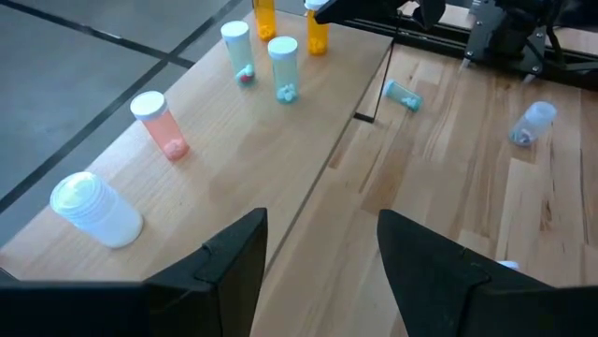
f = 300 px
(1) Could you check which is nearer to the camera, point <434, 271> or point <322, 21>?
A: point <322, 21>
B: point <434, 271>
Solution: B: point <434, 271>
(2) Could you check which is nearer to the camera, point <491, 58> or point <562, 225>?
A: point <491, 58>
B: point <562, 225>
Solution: B: point <562, 225>
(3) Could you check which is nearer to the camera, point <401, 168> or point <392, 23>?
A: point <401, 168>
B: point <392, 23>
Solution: A: point <401, 168>
